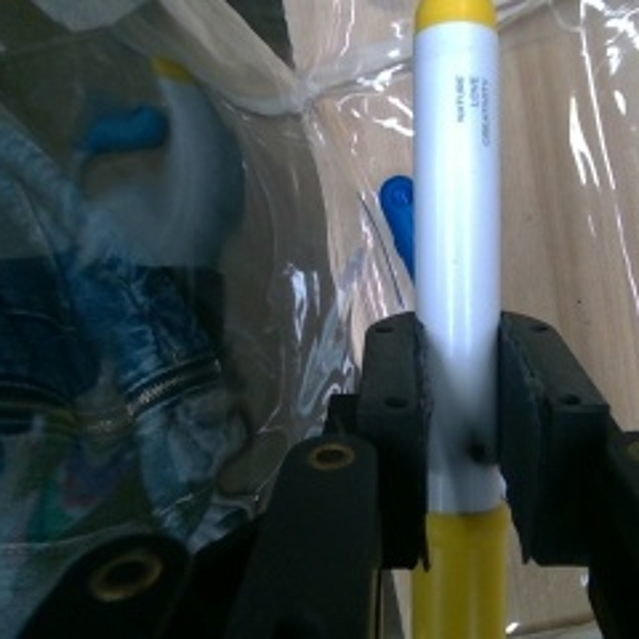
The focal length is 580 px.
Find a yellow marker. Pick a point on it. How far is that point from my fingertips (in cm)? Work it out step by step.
Where the fingertips would meet: pixel (452, 353), depth ~ 11.2 cm
Yellow marker: pixel (459, 589), depth ~ 11.6 cm
Forward = object depth - fingertip depth = 11.6 - 11.2 = 0.4 cm
Right of the fingertips ~ 0.2 cm
Down from the fingertips ~ 4.8 cm
Total distance = sqrt(forward**2 + right**2 + down**2) = sqrt(0.4**2 + 0.2**2 + 4.8**2) = 4.8 cm
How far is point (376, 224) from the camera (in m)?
0.22
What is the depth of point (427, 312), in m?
0.12
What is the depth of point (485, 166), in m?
0.12
